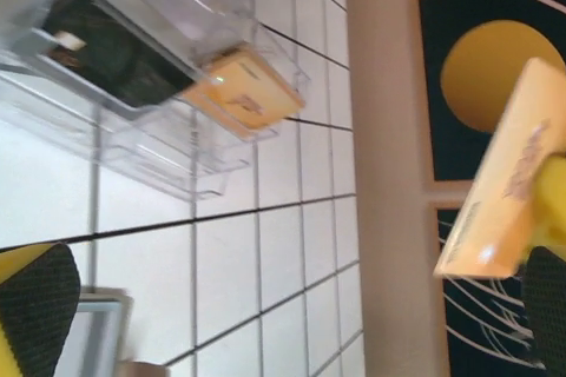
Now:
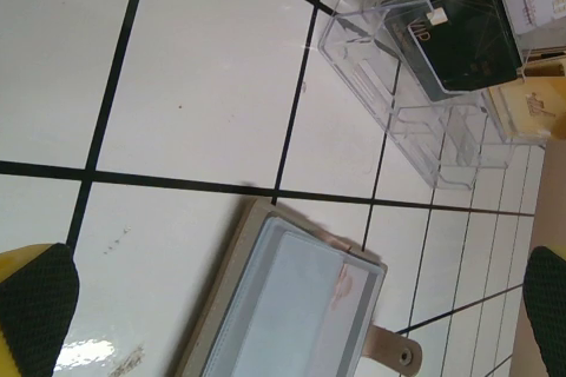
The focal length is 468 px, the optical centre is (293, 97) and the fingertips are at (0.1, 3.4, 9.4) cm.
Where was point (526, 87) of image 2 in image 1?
[226, 86]
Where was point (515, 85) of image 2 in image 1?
[211, 87]
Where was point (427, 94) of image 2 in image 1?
[120, 116]
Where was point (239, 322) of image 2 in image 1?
out of view
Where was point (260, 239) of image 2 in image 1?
out of view
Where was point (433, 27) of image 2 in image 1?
[76, 52]
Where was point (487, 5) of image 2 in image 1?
[111, 21]
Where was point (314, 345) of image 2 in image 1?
out of view
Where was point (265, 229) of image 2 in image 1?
out of view
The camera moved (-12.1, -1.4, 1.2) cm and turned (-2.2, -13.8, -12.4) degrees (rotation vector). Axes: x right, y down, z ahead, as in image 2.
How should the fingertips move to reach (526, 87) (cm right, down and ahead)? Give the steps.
Match in image 1: (226, 86)
Lens distortion: small
With the camera's turn undone = (226, 86) rotated by (2.2, 13.8, 12.4) degrees = (344, 66)
Disparity in x = 344 − 526 = -182 px
Pixels from centre = 344 − 293 = 51 px
Depth = (focal length × move right − pixels from centre × move ahead) ÷ disparity = (468 × (-12.1) − 51 × 1.2) ÷ (-182) = (-5662.8 − 61.2) ÷ (-182) = -5724 ÷ (-182) = 31.5 cm
Right of the camera = (x − centre x) × depth ÷ focal length = (526 − 293) × 31.5 ÷ 468 = 15.7 cm
Down from the camera = (y − centre y) × depth ÷ focal length = (87 − 97) × 31.5 ÷ 468 = -0.7 cm
Offset = (right, down, depth) − fingertips = (15.7, -0.7, 31.5) − (0.1, 3.4, 9.4) = (15.6, -4.1, 22.1) cm
Between the fingers? no
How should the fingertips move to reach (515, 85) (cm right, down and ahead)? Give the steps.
Match in image 1: (211, 87)
Lens distortion: small
With the camera's turn undone = (211, 87) rotated by (2.2, 13.8, 12.4) degrees = (330, 64)
Disparity in x = 330 − 515 = -185 px
Pixels from centre = 330 − 293 = 37 px
Depth = (focal length × move right − pixels from centre × move ahead) ÷ disparity = (468 × (-12.1) − 37 × 1.2) ÷ (-185) = (-5662.8 − 44.4) ÷ (-185) = -5707.2 ÷ (-185) = 30.8 cm
Right of the camera = (x − centre x) × depth ÷ focal length = (515 − 293) × 30.8 ÷ 468 = 14.6 cm
Down from the camera = (y − centre y) × depth ÷ focal length = (85 − 97) × 30.8 ÷ 468 = -0.8 cm
Offset = (right, down, depth) − fingertips = (14.6, -0.8, 30.8) − (0.1, 3.4, 9.4) = (14.5, -4.2, 21.4) cm
Between the fingers? no
